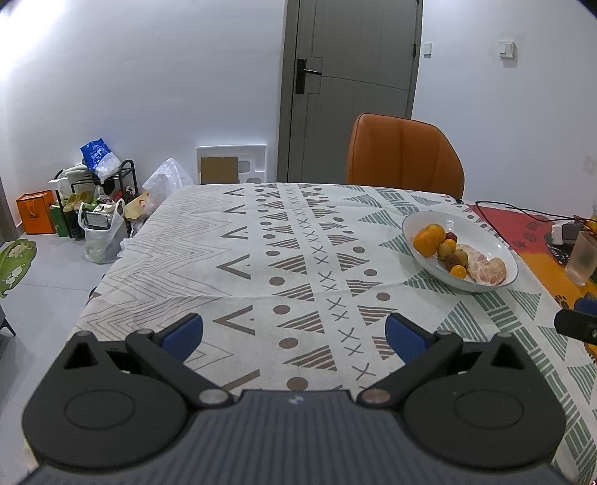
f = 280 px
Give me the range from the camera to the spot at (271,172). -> I'd estimate 175.1 centimetres.
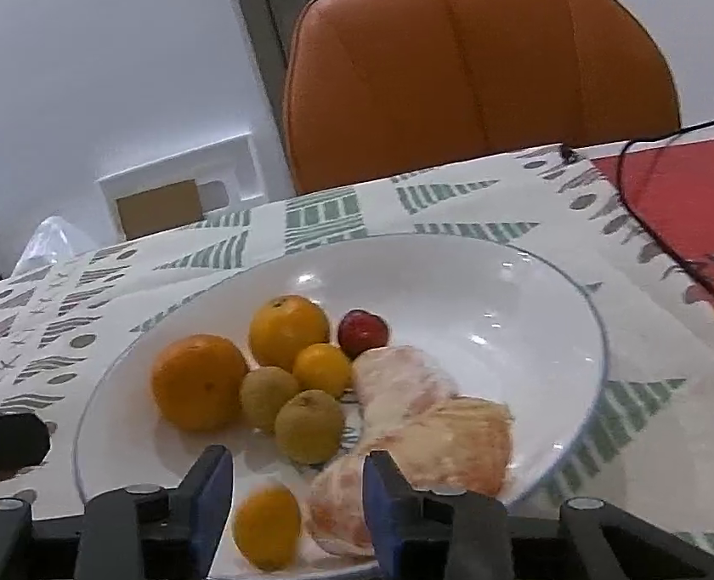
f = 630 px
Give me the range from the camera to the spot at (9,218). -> I'd estimate 173.1 centimetres.
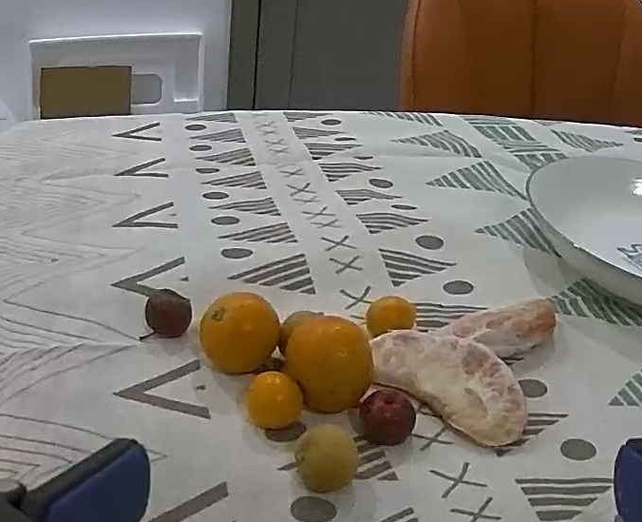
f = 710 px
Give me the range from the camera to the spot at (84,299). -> I'd estimate 37.1 centimetres.
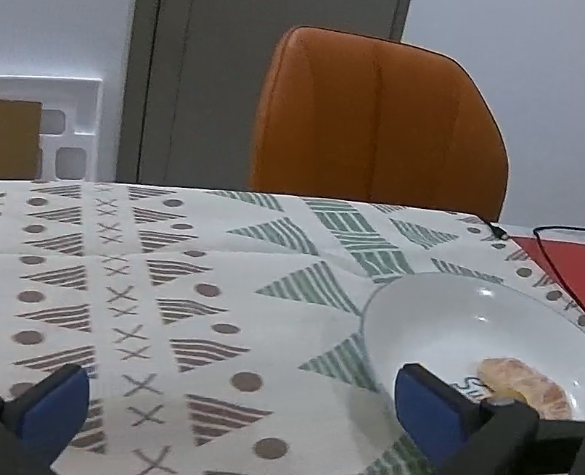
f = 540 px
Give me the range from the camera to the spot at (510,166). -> I'd estimate 127.5 centimetres.
